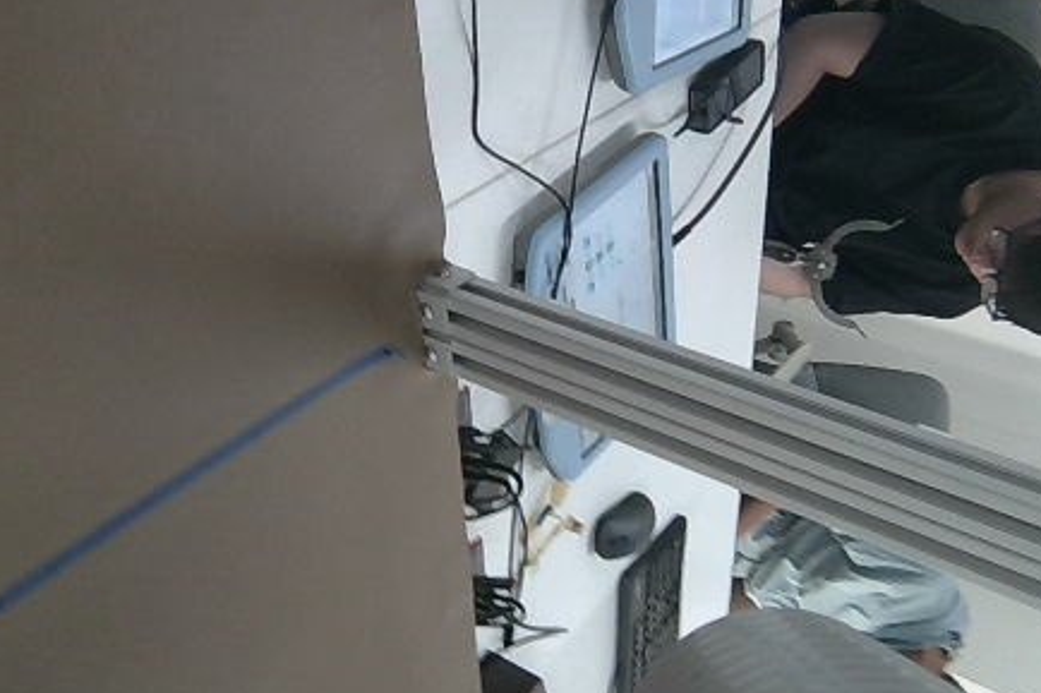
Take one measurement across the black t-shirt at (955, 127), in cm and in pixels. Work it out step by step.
Actual size ~ 40.0 cm
Endpoints: (838, 257), (1025, 51)
Apparent size = sqrt((1025 - 838)**2 + (257 - 51)**2) = 278 px
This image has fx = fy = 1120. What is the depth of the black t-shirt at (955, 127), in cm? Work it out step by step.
Distance from the camera = focal length * actual size / apparent size = 1120 * 40.0 / 278 = 161.2 cm
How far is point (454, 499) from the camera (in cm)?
79.8
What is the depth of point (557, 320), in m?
0.635
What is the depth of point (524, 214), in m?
0.936
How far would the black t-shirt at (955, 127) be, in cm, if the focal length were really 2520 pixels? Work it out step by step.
Distance from the camera = focal length * actual size / apparent size = 2520 * 40.0 / 278 = 362.6 cm
